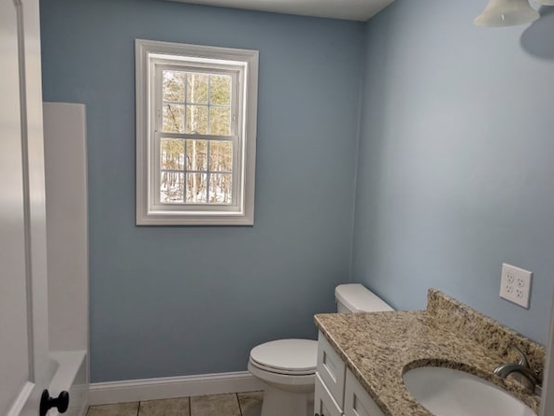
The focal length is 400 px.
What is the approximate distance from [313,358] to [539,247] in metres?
1.30

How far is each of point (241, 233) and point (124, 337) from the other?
963mm

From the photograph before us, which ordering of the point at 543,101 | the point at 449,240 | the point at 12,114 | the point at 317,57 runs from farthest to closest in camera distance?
the point at 317,57 → the point at 449,240 → the point at 543,101 → the point at 12,114

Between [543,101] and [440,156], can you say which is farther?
[440,156]

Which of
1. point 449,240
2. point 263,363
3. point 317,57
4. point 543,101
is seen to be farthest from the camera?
point 317,57

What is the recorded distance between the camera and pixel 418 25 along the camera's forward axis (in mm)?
1955

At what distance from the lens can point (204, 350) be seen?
258 centimetres

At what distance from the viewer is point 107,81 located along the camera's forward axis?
7.41 feet

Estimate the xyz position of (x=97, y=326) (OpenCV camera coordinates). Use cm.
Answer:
(-109, 72, 241)

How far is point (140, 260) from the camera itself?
7.93 feet

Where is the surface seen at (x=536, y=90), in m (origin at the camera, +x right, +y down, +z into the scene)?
(0.84, -0.38, 1.28)

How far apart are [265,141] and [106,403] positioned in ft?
6.23

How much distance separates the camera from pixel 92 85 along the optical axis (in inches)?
88.3

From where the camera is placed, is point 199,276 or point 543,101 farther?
point 199,276

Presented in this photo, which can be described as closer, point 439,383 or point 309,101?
point 439,383

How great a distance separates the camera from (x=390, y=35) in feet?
7.33

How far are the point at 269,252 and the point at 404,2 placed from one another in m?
1.63

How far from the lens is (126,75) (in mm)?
2277

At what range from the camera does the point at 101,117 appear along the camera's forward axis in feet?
7.46

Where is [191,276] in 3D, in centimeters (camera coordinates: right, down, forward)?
(-54, 43, 250)

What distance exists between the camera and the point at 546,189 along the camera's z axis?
125 centimetres

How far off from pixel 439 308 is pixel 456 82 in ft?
3.15

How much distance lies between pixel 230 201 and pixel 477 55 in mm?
1621
